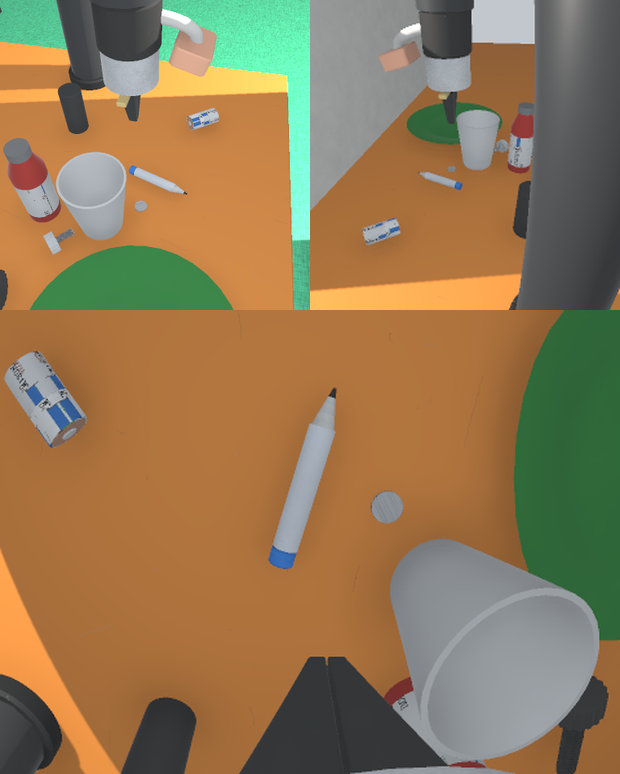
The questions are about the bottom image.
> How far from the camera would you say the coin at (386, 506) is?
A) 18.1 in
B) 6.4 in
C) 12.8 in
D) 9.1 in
D)
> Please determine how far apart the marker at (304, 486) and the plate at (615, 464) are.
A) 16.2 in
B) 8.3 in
B)
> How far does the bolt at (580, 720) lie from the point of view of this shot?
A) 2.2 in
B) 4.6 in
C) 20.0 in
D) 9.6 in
D)
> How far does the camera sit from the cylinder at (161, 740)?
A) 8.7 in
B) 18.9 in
A)
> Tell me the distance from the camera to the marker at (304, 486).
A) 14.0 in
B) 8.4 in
B)
